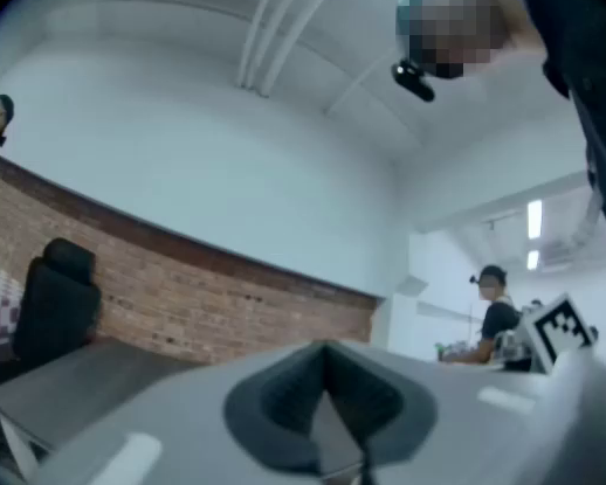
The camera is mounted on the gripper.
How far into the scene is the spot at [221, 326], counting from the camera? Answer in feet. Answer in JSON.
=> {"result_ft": 2.9}
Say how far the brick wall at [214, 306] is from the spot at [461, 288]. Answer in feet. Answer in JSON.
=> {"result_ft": 11.6}
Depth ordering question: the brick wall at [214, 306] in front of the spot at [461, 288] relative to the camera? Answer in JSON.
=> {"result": true}
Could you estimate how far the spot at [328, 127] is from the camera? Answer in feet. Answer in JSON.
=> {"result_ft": 5.1}
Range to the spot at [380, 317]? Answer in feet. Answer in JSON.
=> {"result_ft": 4.4}
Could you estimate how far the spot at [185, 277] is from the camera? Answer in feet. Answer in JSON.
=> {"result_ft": 2.9}
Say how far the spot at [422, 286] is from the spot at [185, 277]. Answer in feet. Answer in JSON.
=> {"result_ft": 6.1}
